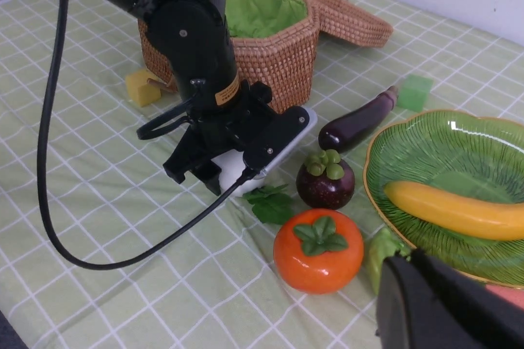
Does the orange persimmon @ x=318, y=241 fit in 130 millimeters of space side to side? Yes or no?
Yes.
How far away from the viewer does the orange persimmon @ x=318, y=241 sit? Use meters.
0.404 meters.
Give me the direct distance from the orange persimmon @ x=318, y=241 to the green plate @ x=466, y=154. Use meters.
0.276 meters.
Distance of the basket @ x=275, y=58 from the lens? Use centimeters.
51.6 centimeters.
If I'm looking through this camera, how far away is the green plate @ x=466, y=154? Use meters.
0.554 meters.
